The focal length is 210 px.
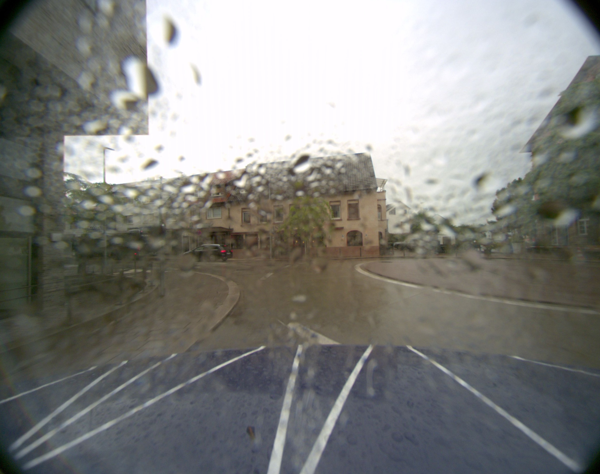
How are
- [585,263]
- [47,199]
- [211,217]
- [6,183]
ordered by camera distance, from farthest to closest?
[211,217]
[585,263]
[47,199]
[6,183]

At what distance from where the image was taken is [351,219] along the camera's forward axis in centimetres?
2130

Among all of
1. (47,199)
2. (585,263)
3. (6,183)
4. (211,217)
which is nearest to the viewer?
(6,183)

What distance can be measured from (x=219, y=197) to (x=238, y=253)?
7314 mm

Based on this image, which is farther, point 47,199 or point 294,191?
point 294,191

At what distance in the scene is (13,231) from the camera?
6.80 m

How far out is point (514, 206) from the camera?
37.5 m

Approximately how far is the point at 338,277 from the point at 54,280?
9949 millimetres

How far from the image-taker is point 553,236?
2331cm

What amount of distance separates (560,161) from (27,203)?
1179 inches

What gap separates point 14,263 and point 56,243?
118 centimetres

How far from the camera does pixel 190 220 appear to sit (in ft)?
85.9

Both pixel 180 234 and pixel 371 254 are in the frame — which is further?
pixel 180 234

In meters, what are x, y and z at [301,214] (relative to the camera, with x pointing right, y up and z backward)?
(0.07, 1.92, -16.54)

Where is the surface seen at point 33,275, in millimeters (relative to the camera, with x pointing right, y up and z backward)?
(-8477, -1162, -6678)

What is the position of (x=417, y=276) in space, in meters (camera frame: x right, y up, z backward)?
(4.53, -1.44, -8.17)

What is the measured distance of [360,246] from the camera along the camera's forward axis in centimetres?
2132

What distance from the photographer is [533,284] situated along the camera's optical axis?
6.77 m

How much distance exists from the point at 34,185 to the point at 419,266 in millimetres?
15702

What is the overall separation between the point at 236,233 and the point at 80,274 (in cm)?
1399

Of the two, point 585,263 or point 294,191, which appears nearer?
point 585,263

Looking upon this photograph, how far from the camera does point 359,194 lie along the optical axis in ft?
69.7

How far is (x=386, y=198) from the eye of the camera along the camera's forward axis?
81.2ft
